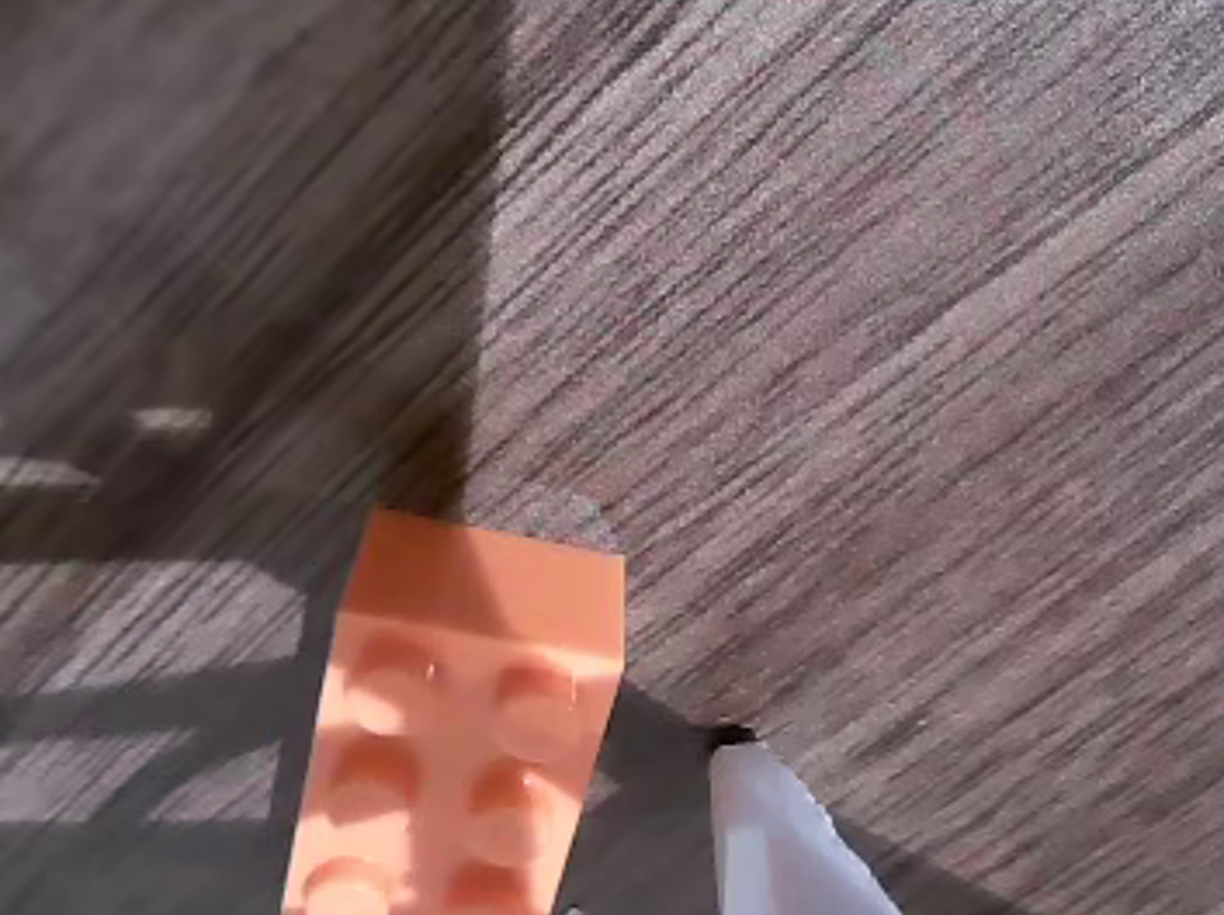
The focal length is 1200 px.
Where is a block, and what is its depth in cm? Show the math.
Location: (473, 663)
Opposite edges: (309, 759), (581, 813)
Size in the image = √((581 − 309)² + (813 − 759)²) = 277 px
True size ≈ 2.0 cm
Depth = focal length × true size ÷ size in the image = 1200 × 2.0 ÷ 277 = 8.7 cm
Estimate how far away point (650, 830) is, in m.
0.106
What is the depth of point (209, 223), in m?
0.088
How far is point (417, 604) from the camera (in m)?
0.086
